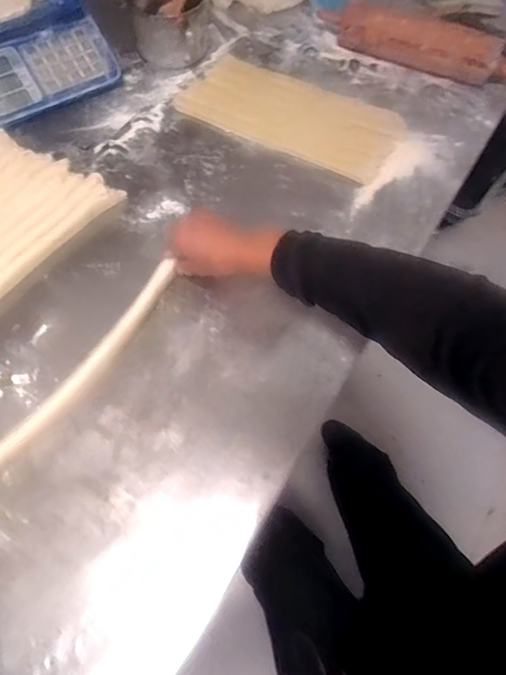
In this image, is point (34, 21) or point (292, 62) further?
point (292, 62)

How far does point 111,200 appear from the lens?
664mm

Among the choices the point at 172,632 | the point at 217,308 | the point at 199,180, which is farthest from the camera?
the point at 199,180

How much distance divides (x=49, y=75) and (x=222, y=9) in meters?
0.424

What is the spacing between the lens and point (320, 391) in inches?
21.53

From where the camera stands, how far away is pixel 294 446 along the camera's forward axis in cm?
52.1

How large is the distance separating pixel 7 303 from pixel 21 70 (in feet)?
1.417

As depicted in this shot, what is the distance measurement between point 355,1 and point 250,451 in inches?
36.35

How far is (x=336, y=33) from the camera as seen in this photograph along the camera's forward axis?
0.886 m

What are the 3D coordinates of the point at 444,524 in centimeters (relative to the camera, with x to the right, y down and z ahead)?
(61.5, 60.3, 136.9)

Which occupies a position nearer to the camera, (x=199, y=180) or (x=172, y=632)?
(x=172, y=632)

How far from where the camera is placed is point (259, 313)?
596 millimetres

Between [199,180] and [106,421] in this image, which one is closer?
[106,421]

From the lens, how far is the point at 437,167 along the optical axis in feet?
2.432

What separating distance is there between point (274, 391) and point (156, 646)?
0.974 feet

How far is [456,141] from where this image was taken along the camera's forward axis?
785 millimetres

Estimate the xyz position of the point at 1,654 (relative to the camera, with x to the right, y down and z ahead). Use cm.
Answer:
(-24.5, 31.0, 41.7)

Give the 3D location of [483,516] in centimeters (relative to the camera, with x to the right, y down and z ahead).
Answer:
(71.2, 55.3, 131.8)

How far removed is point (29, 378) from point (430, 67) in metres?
0.906

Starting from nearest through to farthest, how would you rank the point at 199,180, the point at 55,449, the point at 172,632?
the point at 172,632 < the point at 55,449 < the point at 199,180

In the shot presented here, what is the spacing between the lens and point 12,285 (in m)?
0.604

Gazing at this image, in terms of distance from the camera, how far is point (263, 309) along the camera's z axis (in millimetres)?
599

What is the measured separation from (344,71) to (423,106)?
0.170 metres
